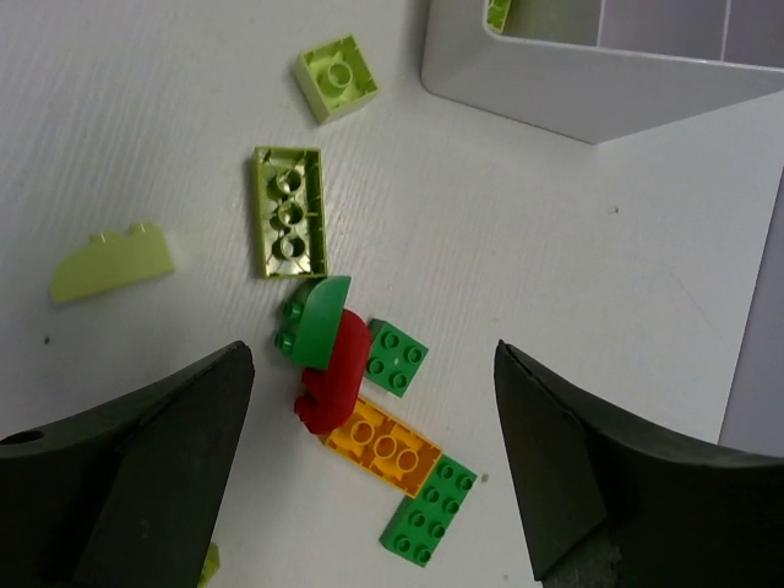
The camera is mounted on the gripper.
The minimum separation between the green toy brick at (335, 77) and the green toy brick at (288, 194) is 0.016 metres.
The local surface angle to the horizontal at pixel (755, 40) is 85 deg.
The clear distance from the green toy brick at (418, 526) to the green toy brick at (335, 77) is 0.199 metres.
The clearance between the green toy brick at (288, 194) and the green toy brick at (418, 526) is 0.130 metres.
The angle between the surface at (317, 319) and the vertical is 89 deg.
